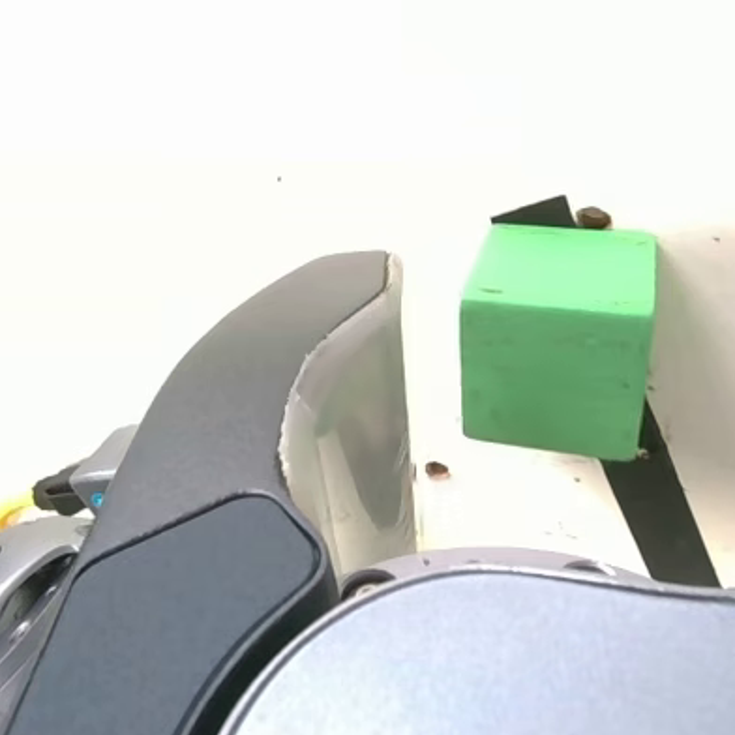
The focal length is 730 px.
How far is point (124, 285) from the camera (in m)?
0.239
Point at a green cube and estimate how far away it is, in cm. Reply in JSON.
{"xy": [559, 338], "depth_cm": 15.6}
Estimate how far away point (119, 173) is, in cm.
21.6
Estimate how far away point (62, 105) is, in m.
0.209
